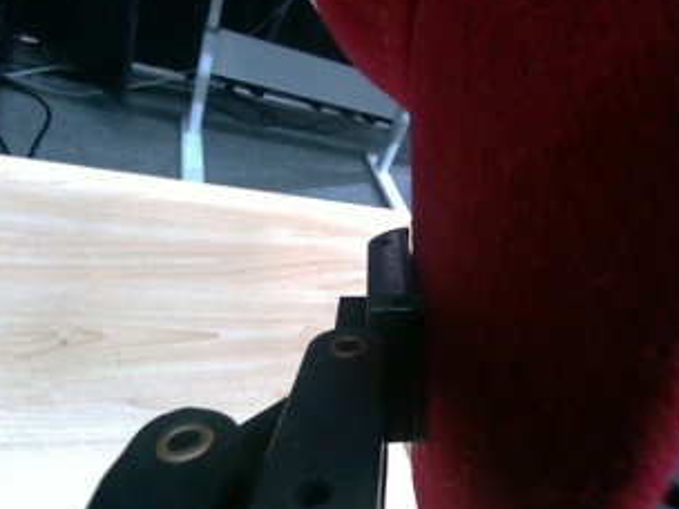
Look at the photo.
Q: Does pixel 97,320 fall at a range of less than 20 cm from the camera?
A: No
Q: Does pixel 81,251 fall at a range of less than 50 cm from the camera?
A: Yes
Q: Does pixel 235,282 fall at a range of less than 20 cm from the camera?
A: No
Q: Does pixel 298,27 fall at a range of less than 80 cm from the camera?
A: No
